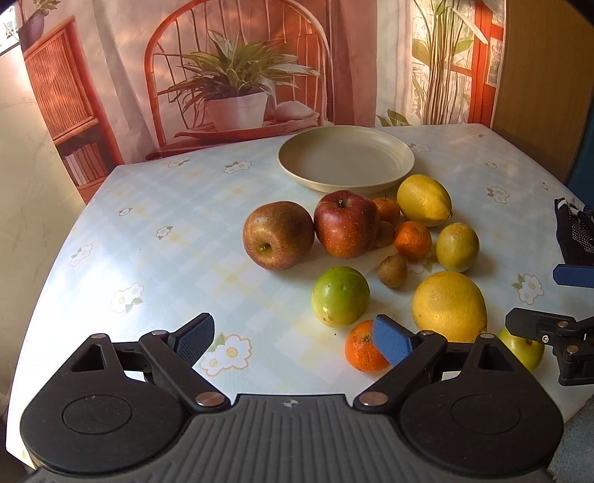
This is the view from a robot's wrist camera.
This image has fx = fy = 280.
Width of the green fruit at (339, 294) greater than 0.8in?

Yep.

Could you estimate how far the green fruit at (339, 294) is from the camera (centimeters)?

It's 19.6cm away.

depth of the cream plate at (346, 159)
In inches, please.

I'd estimate 15.5in.

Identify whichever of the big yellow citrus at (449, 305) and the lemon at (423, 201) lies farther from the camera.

It's the lemon.

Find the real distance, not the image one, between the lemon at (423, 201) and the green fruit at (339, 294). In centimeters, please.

About 14.4cm, straight-line.

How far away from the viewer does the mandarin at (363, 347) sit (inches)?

About 7.0in.

